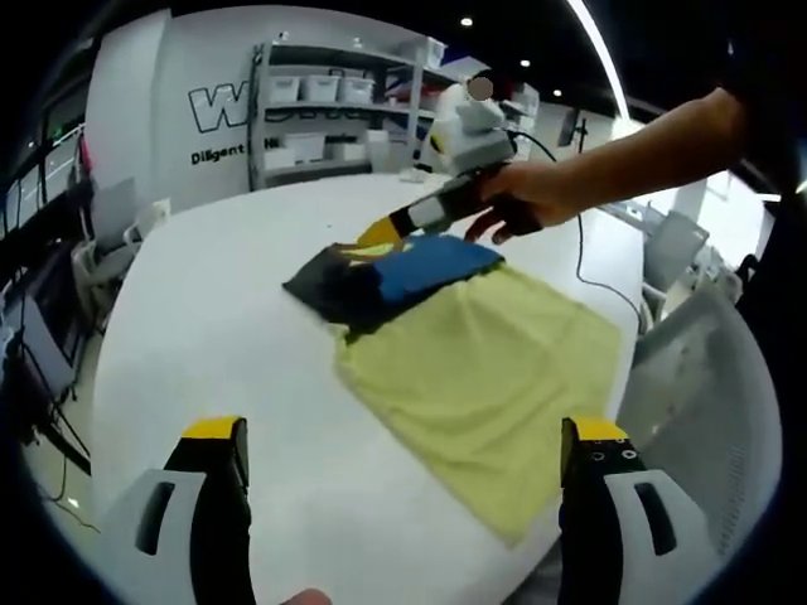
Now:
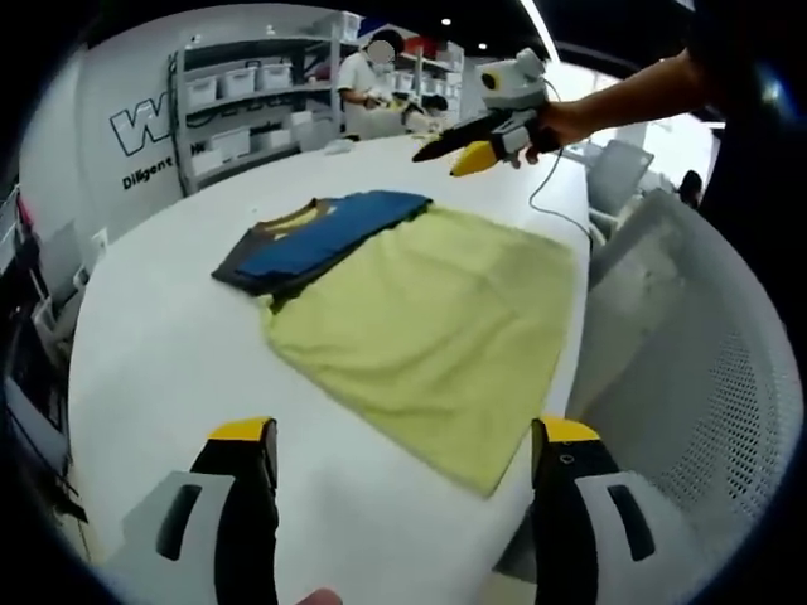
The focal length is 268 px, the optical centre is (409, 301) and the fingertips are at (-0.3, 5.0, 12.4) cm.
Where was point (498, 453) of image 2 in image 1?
[527, 512]
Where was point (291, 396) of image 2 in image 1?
[355, 430]
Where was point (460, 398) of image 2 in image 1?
[508, 460]
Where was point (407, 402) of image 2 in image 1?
[464, 456]
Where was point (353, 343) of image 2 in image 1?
[422, 391]
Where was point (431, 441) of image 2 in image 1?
[478, 494]
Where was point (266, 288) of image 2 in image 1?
[343, 316]
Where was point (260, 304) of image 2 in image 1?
[335, 332]
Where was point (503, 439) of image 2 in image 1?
[534, 500]
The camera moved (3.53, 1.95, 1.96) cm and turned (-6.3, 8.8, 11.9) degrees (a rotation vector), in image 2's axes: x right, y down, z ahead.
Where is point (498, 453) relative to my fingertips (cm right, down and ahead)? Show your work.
Same point in image 1: (527, 512)
Lens distortion: too large to triangulate
Estimated depth ≈ 14.4 cm
Right of the camera ≈ 5.7 cm
Down from the camera ≈ 9.7 cm
Offset = (right, down, depth) - fingertips = (5.7, 9.7, 14.4) - (-0.3, 5.0, 12.4) = (6.0, 4.7, 2.0) cm
Is that point where the fingertips would close? no
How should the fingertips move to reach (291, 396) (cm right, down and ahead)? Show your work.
Same point in image 1: (355, 430)
Lens distortion: too large to triangulate
Estimated depth ≈ 17.3 cm
Right of the camera ≈ -8.5 cm
Down from the camera ≈ 6.9 cm
Offset = (right, down, depth) - fingertips = (-8.5, 6.9, 17.3) - (-0.3, 5.0, 12.4) = (-8.2, 1.9, 4.9) cm
Is that point where the fingertips would close? no
